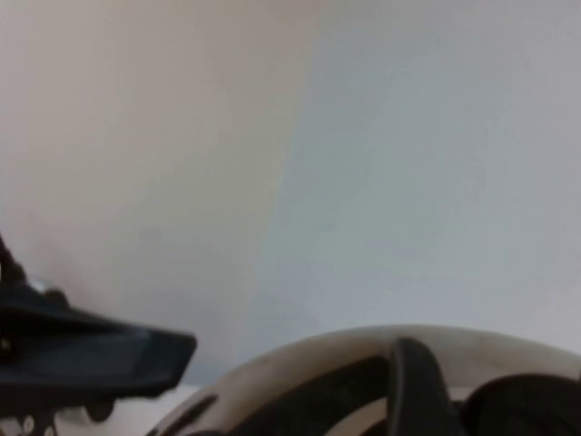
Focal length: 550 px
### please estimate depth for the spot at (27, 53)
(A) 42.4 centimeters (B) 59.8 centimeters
(B)

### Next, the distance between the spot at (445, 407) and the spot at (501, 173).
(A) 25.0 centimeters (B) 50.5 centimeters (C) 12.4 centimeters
(B)

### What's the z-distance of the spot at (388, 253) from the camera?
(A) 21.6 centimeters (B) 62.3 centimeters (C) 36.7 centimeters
(B)

